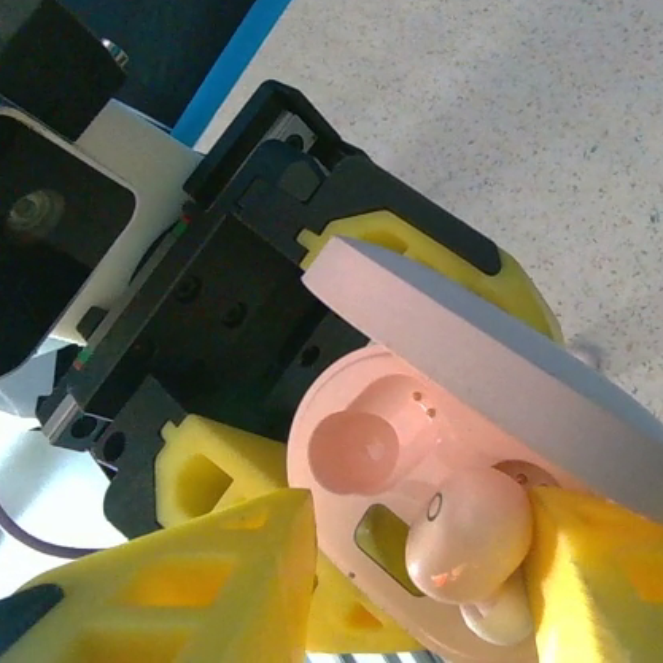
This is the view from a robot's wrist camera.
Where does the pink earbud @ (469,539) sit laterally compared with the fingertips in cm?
0.7 centimetres right
